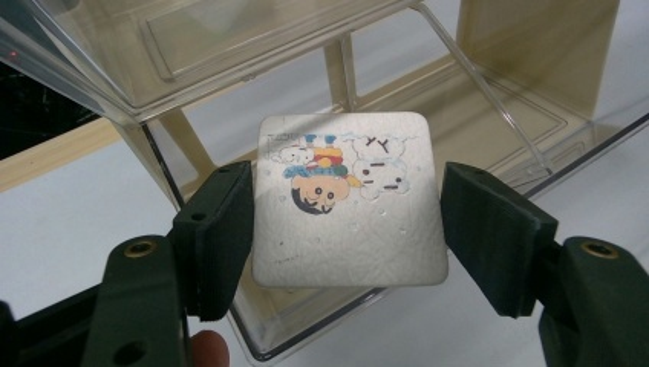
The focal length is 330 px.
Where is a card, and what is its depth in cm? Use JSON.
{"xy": [349, 231], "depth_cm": 9.0}
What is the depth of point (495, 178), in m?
0.085
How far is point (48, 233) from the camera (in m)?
0.251
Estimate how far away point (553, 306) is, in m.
0.065
